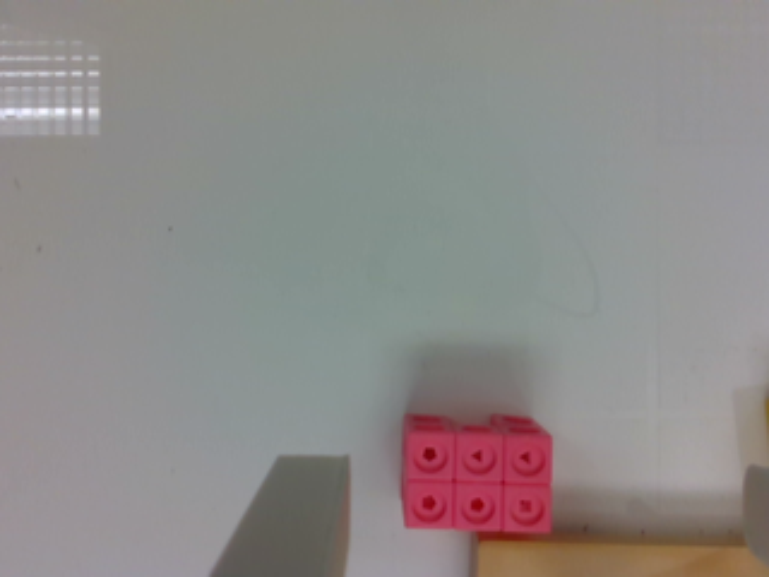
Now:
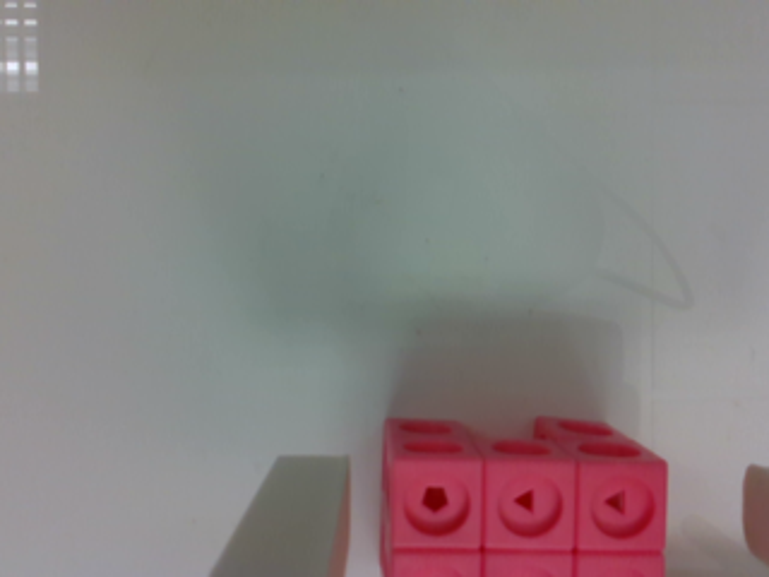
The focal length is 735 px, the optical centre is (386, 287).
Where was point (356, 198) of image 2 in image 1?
[389, 287]
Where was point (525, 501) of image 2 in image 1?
[477, 455]
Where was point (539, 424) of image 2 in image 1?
[493, 417]
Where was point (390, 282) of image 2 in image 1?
[408, 335]
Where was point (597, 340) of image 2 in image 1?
[527, 369]
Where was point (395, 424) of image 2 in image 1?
[410, 416]
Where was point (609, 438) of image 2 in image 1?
[528, 425]
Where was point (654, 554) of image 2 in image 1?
[545, 485]
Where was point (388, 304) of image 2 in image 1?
[406, 347]
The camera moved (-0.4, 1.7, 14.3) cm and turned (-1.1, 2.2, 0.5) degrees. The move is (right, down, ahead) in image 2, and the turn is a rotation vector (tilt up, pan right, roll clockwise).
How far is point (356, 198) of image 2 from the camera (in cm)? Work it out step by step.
Same point in image 1: (389, 287)
Lens distortion: small
Without the rotation = (389, 287) rotated by (1.1, -2.2, -0.5) degrees = (361, 273)
Disparity in y = 273 - 198 = 75 px
Pixels from centre = 273 - 287 = -14 px
Depth = (focal length · move down - pixels from centre · move ahead) / disparity = (735 · 1.7 - (-14) · 14.3) / 75 = (1249.5 - (-200.2)) / 75 = 1449.7 / 75 = 19.3 cm
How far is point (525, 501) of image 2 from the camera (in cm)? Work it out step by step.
Same point in image 1: (477, 455)
Lens distortion: small
Without the rotation = (477, 455) rotated by (1.1, -2.2, -0.5) degrees = (450, 439)
Disparity in x = 450 - 525 = -75 px
Pixels from centre = 450 - 386 = 64 px
Depth = (focal length · move right - pixels from centre · move ahead) / disparity = (735 · (-0.4) - 64 · 14.3) / (-75) = (-294 - 915.2) / (-75) = -1209.2 / (-75) = 16.1 cm
